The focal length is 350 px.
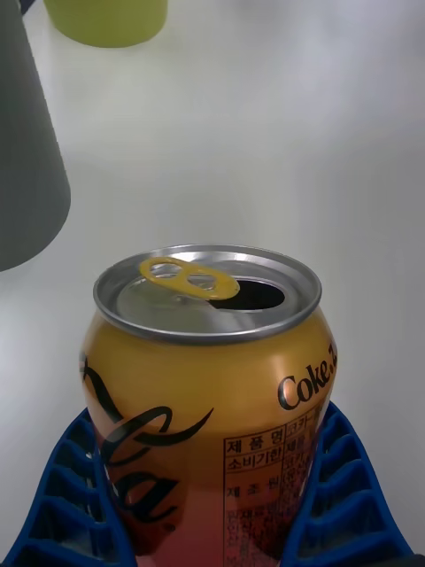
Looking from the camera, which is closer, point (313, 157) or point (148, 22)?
point (313, 157)

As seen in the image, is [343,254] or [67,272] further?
[343,254]

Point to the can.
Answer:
[208,390]

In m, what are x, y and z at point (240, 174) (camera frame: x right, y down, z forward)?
(0.033, -0.125, 0.390)

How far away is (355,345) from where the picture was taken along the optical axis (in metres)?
0.326

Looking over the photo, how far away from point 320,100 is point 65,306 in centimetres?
40.2

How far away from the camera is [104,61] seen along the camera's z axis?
43.9 centimetres

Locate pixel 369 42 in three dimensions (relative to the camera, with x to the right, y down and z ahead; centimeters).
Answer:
(23.3, -35.6, 50.7)

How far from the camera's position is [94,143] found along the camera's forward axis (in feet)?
1.270

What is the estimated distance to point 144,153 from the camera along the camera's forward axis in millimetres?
388

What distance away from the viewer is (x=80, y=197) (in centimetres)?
35.8

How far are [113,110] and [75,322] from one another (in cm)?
26.0

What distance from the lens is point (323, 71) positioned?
18.59 inches

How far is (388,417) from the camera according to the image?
0.998 feet

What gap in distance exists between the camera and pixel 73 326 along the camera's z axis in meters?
0.306

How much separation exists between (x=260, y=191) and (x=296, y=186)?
0.140ft

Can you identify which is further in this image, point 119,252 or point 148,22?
point 148,22

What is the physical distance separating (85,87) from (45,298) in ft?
0.895
